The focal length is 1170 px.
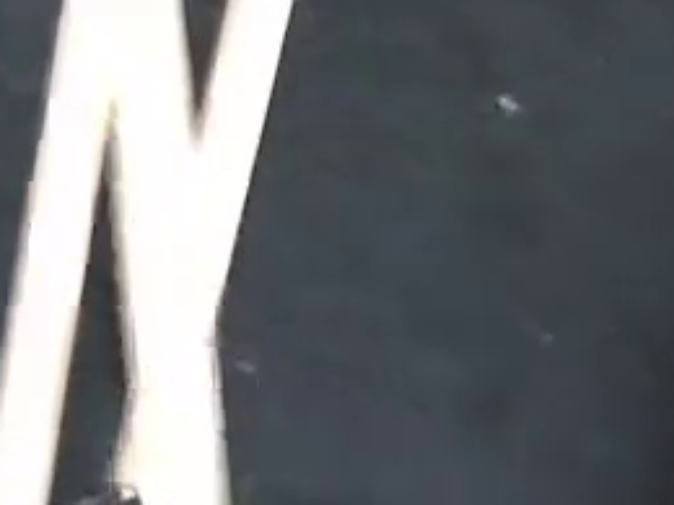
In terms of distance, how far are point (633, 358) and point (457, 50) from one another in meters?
0.039

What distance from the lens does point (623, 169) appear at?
0.415 feet

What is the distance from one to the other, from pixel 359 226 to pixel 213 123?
0.060ft

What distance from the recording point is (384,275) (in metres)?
0.125

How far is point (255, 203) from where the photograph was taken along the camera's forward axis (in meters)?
0.122

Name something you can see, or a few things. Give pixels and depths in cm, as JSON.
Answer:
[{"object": "gripped chopstick", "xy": [174, 392], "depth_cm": 12.4}]

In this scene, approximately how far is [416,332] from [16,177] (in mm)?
45

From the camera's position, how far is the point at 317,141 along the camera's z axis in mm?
122

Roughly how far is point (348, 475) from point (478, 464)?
0.047ft

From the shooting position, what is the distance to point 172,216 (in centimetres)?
12.2

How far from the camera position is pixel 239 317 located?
124 millimetres

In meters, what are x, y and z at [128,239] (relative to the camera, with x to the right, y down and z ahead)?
(-0.022, -0.001, 0.122)

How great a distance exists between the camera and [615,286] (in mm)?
129

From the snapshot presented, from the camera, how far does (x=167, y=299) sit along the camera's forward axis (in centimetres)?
12.3

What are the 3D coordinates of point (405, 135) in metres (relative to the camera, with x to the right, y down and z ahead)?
(0.007, -0.012, 0.123)
